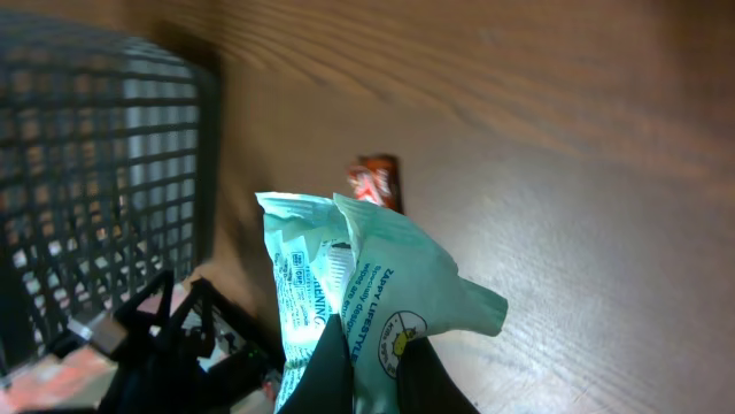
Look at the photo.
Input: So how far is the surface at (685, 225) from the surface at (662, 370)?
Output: About 10.2 cm.
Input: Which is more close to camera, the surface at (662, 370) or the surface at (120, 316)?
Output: The surface at (662, 370), by the look of it.
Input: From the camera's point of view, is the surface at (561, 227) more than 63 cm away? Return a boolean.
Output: false
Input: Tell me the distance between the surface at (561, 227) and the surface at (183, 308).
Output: Just about 39.8 cm.
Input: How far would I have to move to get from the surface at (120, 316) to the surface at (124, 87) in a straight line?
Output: About 26.2 cm, straight-line.
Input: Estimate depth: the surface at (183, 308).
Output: The depth is 42.6 cm.
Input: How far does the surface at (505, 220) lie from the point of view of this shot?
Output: It's about 29.2 cm away.
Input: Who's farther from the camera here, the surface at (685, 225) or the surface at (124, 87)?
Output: The surface at (124, 87) is further away.
